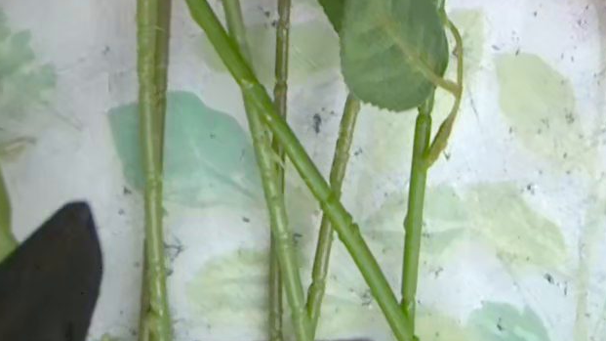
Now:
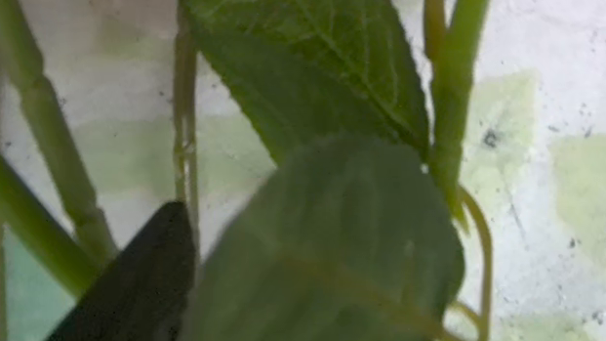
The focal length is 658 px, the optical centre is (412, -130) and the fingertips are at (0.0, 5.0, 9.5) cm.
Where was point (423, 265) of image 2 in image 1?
[429, 43]
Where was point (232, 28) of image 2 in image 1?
out of view
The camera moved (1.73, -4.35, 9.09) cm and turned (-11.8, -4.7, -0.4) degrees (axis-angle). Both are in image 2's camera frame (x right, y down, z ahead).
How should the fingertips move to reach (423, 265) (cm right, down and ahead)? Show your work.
In image 1: (429, 43)
Lens distortion: small
Corrected for the turn = (429, 43) rotated by (11.8, 4.7, 0.4) degrees = (481, -96)
Shift in y = -96 − 265 = -361 px
Pixels from centre = -96 − (-130) = 34 px
Depth = (focal length × move down − pixels from centre × move ahead) / shift = (658 × (-4.35) − 34 × 9.09) / (-361) = (-2862.3 − 309.06) / (-361) = -3171.36 / (-361) = 8.8 cm
Right of the camera ≈ 0.1 cm
Down from the camera ≈ 4.9 cm
From the fingertips = (right, down, depth) − fingertips = (0.1, 4.9, 8.8) − (0.0, 5.0, 9.5) = (0.1, -0.1, -0.7) cm
Would the fingertips close on that exact spot? yes
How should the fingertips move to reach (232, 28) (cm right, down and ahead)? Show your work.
In image 1: out of view, so can't triangulate
Depth ≈ 10.4 cm
Right of the camera ≈ -2.8 cm
Down from the camera ≈ 2.3 cm
From the fingertips = (right, down, depth) − fingertips = (-2.8, 2.3, 10.4) − (0.0, 5.0, 9.5) = (-2.8, -2.7, 0.9) cm
Would the fingertips close on that exact spot? no
